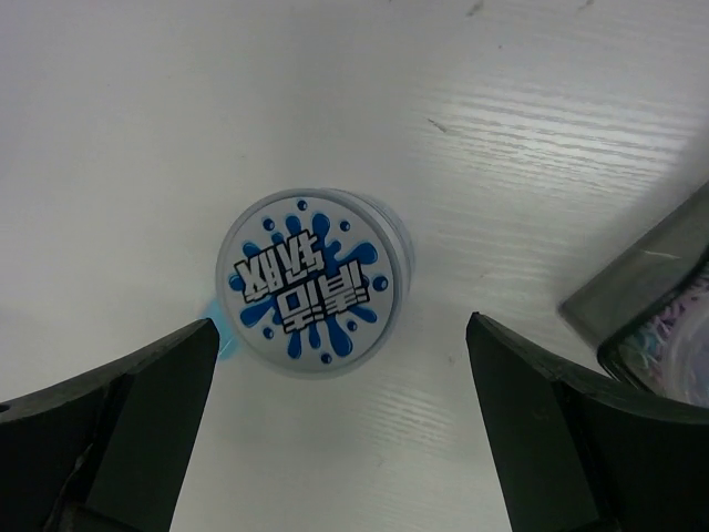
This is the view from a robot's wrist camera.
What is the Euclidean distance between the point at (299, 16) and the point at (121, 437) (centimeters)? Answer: about 18.7 centimeters
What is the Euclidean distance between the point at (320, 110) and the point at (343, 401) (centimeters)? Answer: about 14.1 centimeters
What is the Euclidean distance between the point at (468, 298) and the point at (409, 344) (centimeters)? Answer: about 3.5 centimeters
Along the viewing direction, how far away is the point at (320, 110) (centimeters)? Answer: about 20.2 centimeters
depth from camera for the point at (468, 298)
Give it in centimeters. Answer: about 20.3 centimeters
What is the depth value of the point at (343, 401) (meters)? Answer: about 0.220 meters
